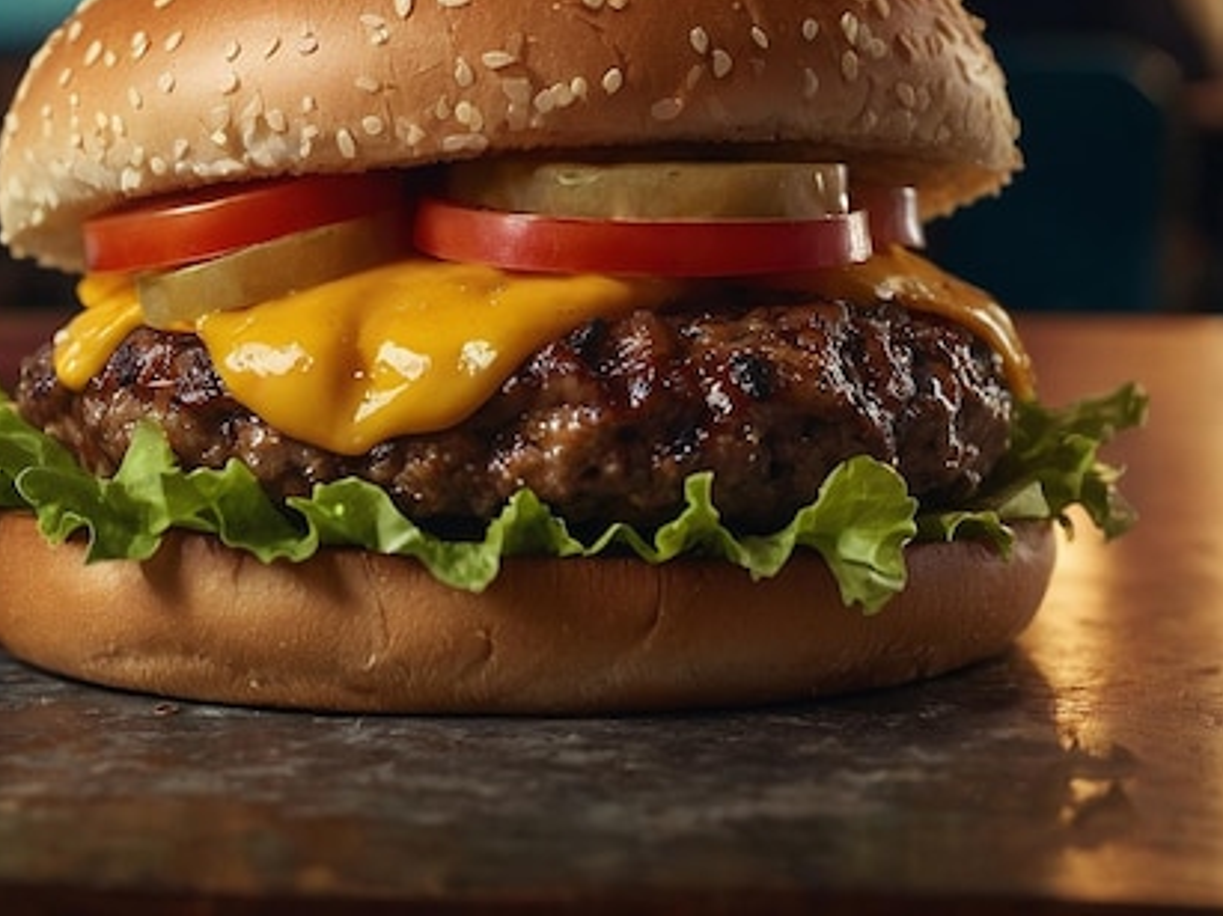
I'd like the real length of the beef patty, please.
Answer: around 10 cm
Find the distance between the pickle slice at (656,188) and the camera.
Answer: around 38 cm
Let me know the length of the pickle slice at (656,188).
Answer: around 4 cm
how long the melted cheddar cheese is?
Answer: around 10 cm
